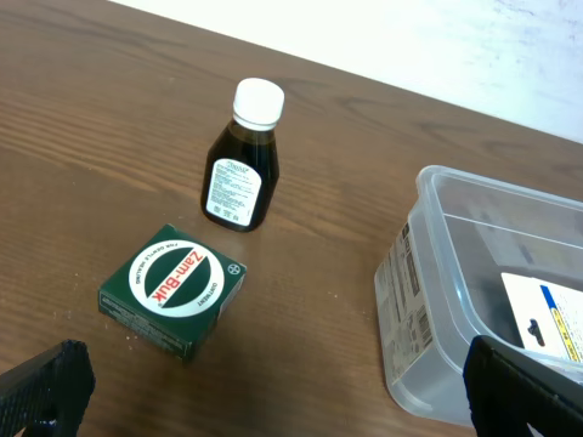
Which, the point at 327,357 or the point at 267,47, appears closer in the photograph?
the point at 327,357

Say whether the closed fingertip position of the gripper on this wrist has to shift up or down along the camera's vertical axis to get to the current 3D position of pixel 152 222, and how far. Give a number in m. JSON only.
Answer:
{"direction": "up", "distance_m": 0.031}

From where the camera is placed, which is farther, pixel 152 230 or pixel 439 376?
pixel 152 230

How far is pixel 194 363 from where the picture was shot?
0.746 ft

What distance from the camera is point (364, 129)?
18.77 inches

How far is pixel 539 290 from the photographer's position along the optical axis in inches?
12.03

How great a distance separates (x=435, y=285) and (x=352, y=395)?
0.09 metres

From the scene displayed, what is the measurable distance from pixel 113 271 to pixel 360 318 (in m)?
0.17

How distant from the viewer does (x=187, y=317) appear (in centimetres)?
22.1

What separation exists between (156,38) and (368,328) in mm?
443

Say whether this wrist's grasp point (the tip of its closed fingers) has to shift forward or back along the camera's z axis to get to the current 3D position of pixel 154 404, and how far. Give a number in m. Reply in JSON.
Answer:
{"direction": "forward", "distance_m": 0.111}

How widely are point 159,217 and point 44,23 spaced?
13.39 inches

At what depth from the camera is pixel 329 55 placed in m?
0.57

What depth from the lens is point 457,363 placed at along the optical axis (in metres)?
0.09

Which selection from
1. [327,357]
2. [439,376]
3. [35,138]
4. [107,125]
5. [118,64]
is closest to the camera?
[439,376]

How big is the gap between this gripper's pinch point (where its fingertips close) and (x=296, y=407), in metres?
0.15

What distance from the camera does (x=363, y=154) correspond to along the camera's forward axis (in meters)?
0.44

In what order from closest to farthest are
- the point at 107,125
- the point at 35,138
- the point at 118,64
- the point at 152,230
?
1. the point at 152,230
2. the point at 35,138
3. the point at 107,125
4. the point at 118,64

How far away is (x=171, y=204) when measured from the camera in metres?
0.31

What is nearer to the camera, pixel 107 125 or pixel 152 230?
pixel 152 230

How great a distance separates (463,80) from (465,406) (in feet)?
1.93

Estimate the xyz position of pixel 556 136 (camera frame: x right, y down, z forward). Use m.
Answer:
(0.404, -0.125, 0.621)

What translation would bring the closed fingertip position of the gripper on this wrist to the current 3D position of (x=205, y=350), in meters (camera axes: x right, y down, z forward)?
(-0.046, 0.046, 0.140)

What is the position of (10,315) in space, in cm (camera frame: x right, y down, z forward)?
(-16.1, 5.5, 21.5)

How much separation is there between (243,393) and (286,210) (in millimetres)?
160

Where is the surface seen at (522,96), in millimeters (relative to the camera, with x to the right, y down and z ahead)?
(334, -177, 587)

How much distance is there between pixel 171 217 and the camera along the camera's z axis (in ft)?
0.98
